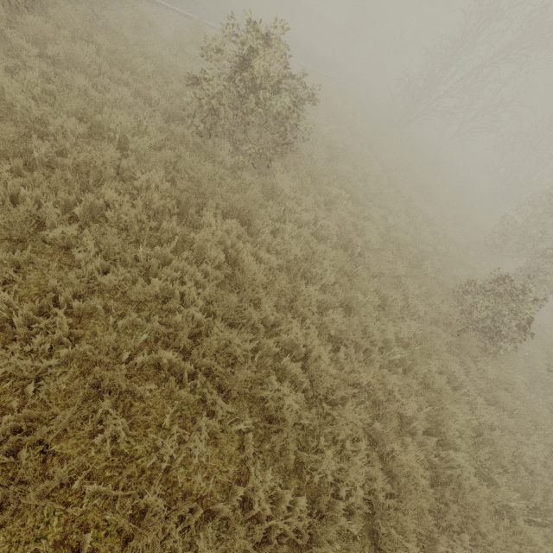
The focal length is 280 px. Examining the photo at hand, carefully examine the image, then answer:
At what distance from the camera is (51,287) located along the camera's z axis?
3.53 meters

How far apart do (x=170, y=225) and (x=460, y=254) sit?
38.4ft

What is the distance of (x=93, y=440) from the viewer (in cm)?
280

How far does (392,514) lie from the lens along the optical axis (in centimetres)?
374

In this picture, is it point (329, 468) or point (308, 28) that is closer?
point (329, 468)

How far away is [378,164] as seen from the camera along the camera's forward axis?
531 inches

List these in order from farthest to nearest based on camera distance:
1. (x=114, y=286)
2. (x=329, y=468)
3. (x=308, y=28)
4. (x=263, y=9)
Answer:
(x=308, y=28) → (x=263, y=9) → (x=114, y=286) → (x=329, y=468)

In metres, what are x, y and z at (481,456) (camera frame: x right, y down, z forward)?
(3.82, 3.35, 5.14)

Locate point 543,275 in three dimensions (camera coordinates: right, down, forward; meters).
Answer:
(9.29, -0.05, 9.60)

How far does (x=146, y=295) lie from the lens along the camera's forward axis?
3.92 meters

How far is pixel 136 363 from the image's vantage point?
364 cm

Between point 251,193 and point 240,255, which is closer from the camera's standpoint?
point 240,255

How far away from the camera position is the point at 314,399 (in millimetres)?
4633

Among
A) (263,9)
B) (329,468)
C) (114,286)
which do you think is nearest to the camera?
(329,468)

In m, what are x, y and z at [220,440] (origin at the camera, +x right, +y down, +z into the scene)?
(-0.73, 2.13, 3.60)

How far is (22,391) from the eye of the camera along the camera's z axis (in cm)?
295

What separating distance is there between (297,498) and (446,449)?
3.58m

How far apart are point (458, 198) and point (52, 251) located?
70.7 feet

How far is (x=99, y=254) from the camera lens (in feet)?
12.9

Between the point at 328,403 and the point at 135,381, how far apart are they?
3.07 metres

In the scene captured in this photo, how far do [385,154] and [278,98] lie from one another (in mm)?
11117

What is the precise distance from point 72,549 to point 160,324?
2377mm

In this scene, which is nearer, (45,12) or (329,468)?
(329,468)
